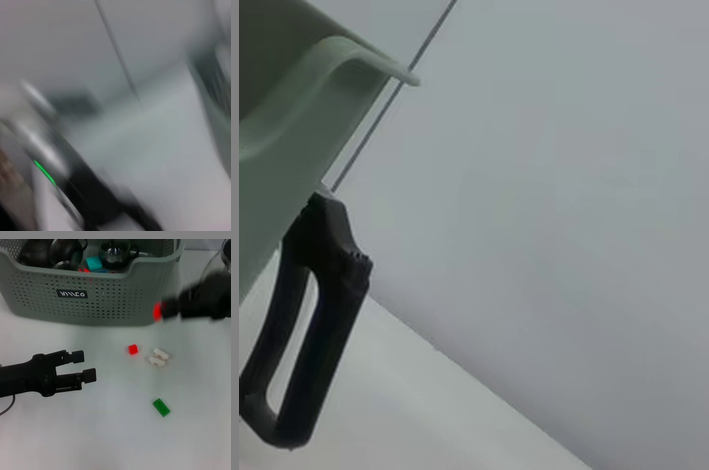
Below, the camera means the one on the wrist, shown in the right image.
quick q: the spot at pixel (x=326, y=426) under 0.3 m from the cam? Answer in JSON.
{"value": false}

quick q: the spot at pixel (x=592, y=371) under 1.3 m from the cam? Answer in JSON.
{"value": true}

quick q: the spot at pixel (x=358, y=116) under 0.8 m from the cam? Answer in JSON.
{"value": true}

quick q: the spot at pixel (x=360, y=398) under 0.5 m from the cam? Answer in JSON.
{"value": false}

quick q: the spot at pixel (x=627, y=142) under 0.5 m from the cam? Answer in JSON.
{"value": false}

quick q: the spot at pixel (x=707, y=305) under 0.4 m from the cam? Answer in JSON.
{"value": false}

